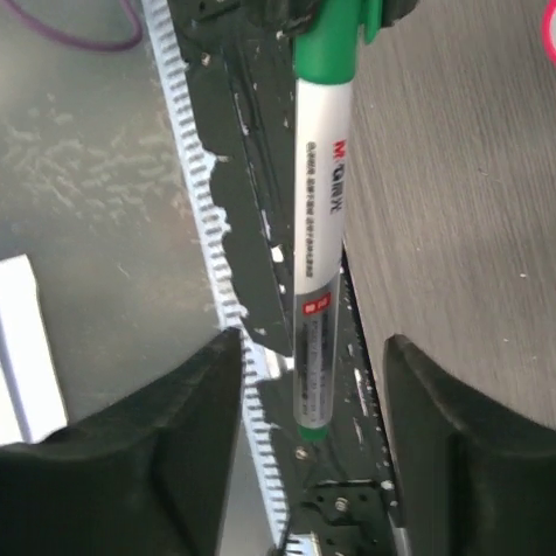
Give the depth of the green cap at <327, 44> relative to the camera. (Unit: inches)
Approx. 3.2 inches

